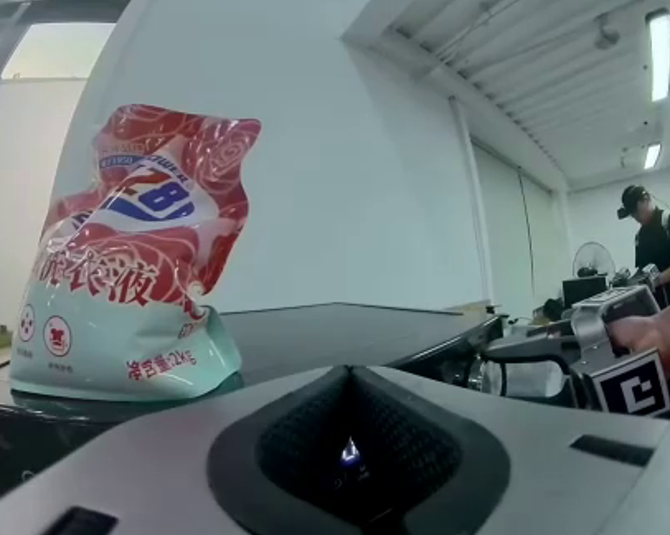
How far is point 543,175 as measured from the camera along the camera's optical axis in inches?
132.28

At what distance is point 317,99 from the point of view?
3.644 feet

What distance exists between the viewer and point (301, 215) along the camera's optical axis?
1033mm

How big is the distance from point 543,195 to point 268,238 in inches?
199.98

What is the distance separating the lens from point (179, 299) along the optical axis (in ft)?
0.461

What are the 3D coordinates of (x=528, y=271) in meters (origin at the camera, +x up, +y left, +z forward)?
(-0.095, -2.612, 2.859)

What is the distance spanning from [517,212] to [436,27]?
98.18 inches

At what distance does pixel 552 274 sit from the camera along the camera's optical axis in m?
3.469

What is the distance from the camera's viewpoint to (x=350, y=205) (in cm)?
116.9

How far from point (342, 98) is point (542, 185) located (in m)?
4.611

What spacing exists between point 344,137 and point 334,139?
67mm

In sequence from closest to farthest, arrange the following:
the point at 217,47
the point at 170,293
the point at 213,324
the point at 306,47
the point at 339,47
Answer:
the point at 170,293 → the point at 213,324 → the point at 217,47 → the point at 306,47 → the point at 339,47

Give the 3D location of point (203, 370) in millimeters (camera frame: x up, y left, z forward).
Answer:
(-70, 88, 155)

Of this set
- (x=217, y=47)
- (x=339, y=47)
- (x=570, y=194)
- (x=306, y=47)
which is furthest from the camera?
(x=570, y=194)

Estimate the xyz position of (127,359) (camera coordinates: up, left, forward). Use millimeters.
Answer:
(-52, 114, 114)

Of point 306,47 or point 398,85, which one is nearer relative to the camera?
point 306,47

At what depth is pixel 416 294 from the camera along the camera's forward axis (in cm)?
136.1

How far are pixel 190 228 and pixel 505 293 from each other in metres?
2.986

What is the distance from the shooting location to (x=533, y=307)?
2.890 m

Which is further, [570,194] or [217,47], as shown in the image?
[570,194]

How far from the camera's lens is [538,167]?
121.45 inches

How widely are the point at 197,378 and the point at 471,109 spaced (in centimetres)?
276.9

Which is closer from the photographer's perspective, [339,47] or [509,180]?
[339,47]
